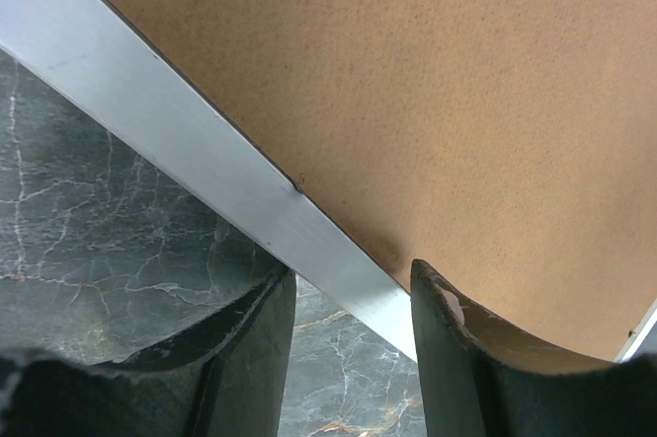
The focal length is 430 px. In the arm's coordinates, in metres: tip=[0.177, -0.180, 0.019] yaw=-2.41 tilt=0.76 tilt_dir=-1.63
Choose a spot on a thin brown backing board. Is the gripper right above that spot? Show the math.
Thin brown backing board: at (516, 124)
Where the gripper would land: (341, 266)
Offset right in the picture ≈ 0.083 m
Offset up in the picture ≈ 0.044 m
Picture right, in the arm's axes = (cos(yaw), sin(yaw)) = (cos(-2.41), sin(-2.41)) = (-0.744, -0.668)
Picture up, in the arm's axes = (-sin(yaw), cos(yaw)) = (0.668, -0.744)
Move = offset right × picture right + offset up × picture up = 0.083 × (-0.744, -0.668) + 0.044 × (0.668, -0.744) = (-0.032, -0.088) m
Target = tip + move = (0.177, -0.180) + (-0.032, -0.088) = (0.145, -0.268) m
Distance to move = √((-0.032)² + (-0.088)²) = 0.094 m
Lined up (within 0.02 m)? 0.094 ≥ 0.02, so no
